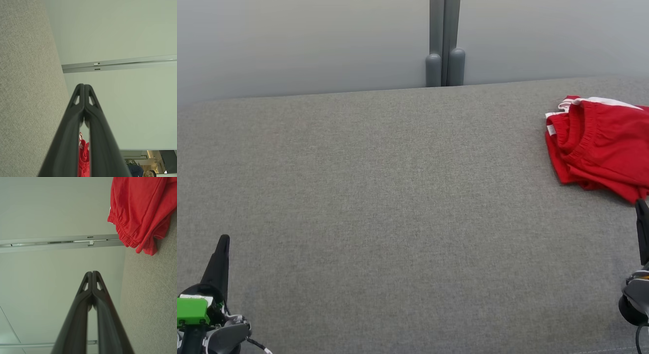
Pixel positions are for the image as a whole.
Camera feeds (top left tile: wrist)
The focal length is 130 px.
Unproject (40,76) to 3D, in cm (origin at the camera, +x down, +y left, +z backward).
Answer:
(-2.5, 9.9, -26.3)

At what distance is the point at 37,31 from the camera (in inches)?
10.27

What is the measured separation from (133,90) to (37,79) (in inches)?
28.77

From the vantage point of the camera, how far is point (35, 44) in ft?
0.811

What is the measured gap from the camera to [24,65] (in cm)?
21.1

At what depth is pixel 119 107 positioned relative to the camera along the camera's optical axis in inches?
38.27

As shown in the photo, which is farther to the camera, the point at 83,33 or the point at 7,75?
the point at 83,33

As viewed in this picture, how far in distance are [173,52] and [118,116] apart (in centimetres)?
57.5

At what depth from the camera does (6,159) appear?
0.555ft

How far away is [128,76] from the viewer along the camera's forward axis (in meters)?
0.801

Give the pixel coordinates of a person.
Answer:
(143, 174)

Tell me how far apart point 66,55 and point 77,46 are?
0.285 feet

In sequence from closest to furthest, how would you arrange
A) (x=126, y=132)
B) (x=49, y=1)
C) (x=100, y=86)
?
1. (x=49, y=1)
2. (x=100, y=86)
3. (x=126, y=132)

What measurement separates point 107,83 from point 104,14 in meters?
0.413

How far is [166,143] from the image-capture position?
1216 mm

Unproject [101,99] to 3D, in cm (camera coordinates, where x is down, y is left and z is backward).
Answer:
(8.0, -9.2, -93.9)

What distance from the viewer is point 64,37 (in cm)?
64.5

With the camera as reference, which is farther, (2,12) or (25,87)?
(25,87)
